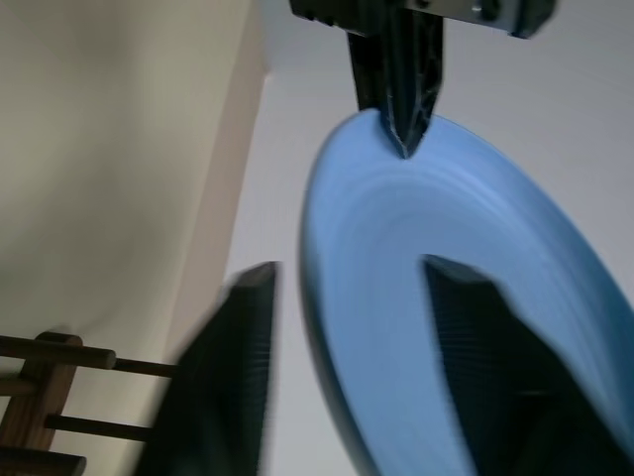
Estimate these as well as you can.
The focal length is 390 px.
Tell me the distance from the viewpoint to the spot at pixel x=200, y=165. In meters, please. ~0.488 m.
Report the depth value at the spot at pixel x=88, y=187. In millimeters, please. ~279 mm.
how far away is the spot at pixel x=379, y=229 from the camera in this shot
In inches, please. ~6.2 in.
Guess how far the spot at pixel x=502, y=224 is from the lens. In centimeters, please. ~21.7 cm.
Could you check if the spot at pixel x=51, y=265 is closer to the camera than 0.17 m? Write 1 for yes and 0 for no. 0
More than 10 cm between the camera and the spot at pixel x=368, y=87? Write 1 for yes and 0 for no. 1
